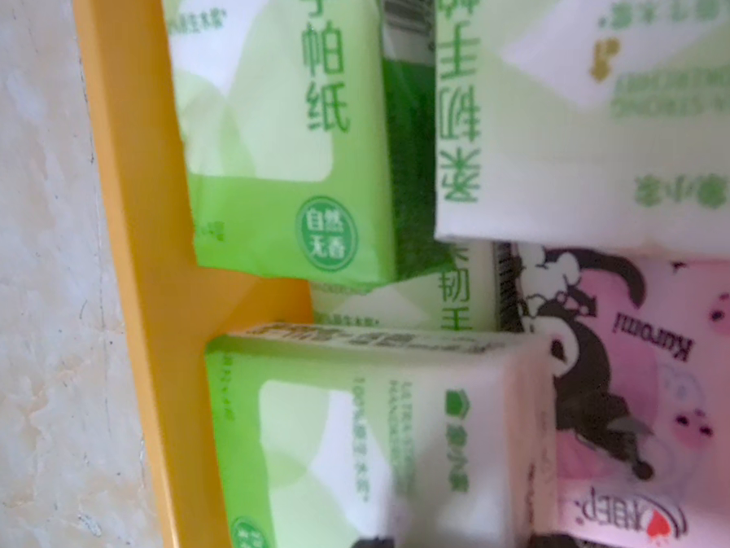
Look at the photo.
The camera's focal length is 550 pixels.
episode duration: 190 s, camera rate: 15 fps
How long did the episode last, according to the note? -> The episode lasted 190 s.
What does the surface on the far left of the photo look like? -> It is pale and mottled like marble or stone tile, with a few fine dark marks.
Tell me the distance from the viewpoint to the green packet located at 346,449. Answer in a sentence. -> Judging by eye, the green packet located at 346,449 is 10.5 centimetres from the camera.
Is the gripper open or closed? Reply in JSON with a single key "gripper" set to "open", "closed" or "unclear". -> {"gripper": "unclear"}
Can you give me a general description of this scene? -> Several small tissue packets lie together beside a yellow-orange edge that looks like the side of a box or tray. Most are green and white with Chinese writing, and a pink one with a cartoon character is on the right. A pale, marbled surface shows on the left.
